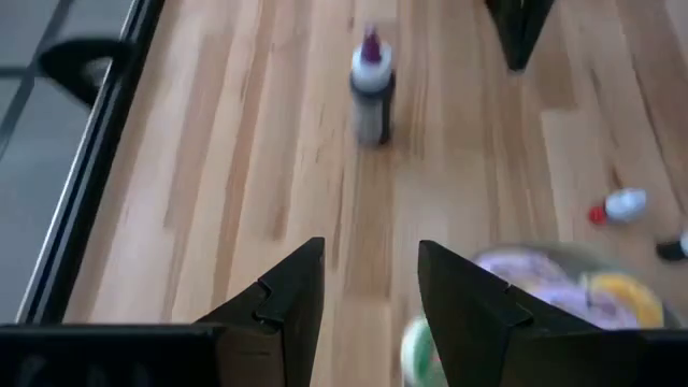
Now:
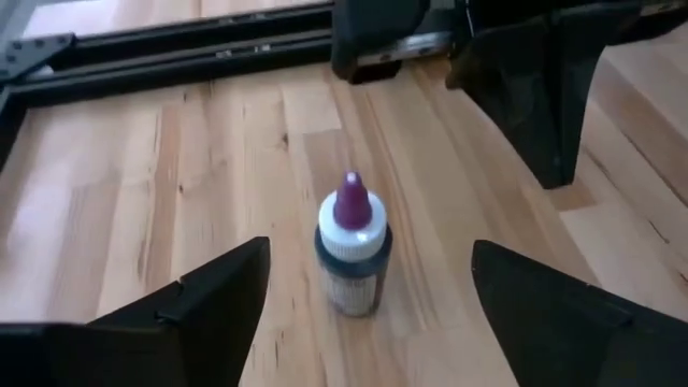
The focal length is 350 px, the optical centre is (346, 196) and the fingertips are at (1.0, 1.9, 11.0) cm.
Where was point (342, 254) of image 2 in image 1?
[362, 84]
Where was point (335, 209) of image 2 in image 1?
[361, 52]
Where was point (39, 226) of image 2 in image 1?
[182, 59]
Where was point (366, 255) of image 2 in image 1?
[376, 88]
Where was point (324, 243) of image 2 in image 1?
[353, 79]
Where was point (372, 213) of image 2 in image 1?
[382, 57]
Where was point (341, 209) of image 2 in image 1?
[365, 53]
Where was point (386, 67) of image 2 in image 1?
out of view
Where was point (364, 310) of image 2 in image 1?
[376, 141]
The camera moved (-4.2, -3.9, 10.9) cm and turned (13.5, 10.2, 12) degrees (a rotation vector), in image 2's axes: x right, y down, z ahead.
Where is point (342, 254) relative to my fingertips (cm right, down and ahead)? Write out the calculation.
In image 1: (362, 84)
Lens distortion: small
Without the rotation = (362, 84) rotated by (-13.5, -10.2, -12) degrees = (286, 174)
Parallax in y = 174 - 254 = -80 px
Pixels from centre = 174 - 196 = -22 px
Depth = (focal length * move down - pixels from centre * move ahead) / parallax = (350 * (-3.9) - (-22) * 10.9) / (-80) = (-1365 - (-239.8)) / (-80) = -1125.2 / (-80) = 14.1 cm
Right of the camera = (x - centre x) * depth / focal length = (342 - 346) * 14.1 / 350 = -0.2 cm
Down from the camera = (y - centre y) * depth / focal length = (254 - 196) * 14.1 / 350 = 2.3 cm
Offset = (right, down, depth) - fingertips = (-0.2, 2.3, 14.1) - (1.0, 1.9, 11.0) = (-1.2, 0.4, 3.1) cm
Between the fingers? no
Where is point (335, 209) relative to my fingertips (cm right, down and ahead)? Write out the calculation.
In image 1: (361, 52)
Lens distortion: small
Without the rotation = (361, 52) rotated by (-13.5, -10.2, -12) degrees = (279, 146)
Parallax in y = 146 - 209 = -63 px
Pixels from centre = 146 - 196 = -50 px
Depth = (focal length * move down - pixels from centre * move ahead) / parallax = (350 * (-3.9) - (-50) * 10.9) / (-63) = (-1365 - (-545)) / (-63) = -820 / (-63) = 13.0 cm
Right of the camera = (x - centre x) * depth / focal length = (335 - 346) * 13.0 / 350 = -0.4 cm
Down from the camera = (y - centre y) * depth / focal length = (209 - 196) * 13.0 / 350 = 0.5 cm
Offset = (right, down, depth) - fingertips = (-0.4, 0.5, 13.0) - (1.0, 1.9, 11.0) = (-1.4, -1.4, 2.0) cm
Between the fingers? no
